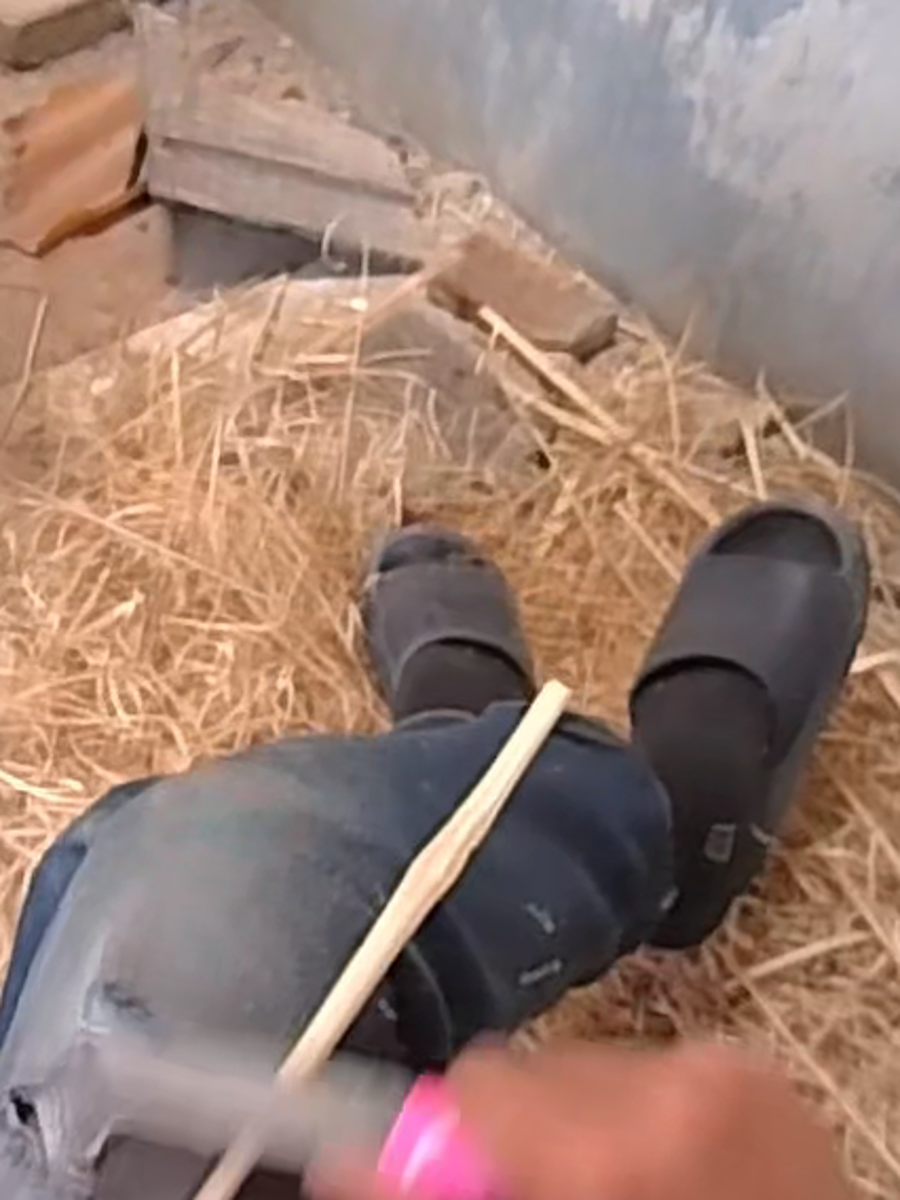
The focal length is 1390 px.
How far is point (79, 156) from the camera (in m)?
1.49
